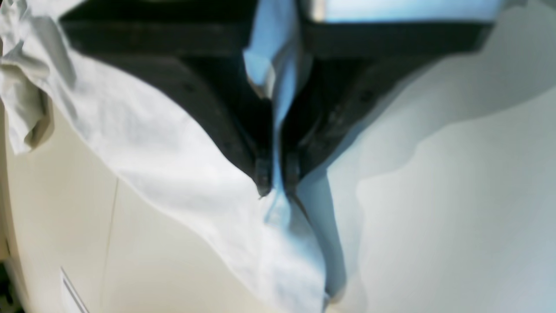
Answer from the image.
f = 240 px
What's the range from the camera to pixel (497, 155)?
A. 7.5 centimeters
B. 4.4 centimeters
A

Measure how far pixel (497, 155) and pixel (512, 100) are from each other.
1.7 centimeters

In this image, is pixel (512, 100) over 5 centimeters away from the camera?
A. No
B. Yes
B

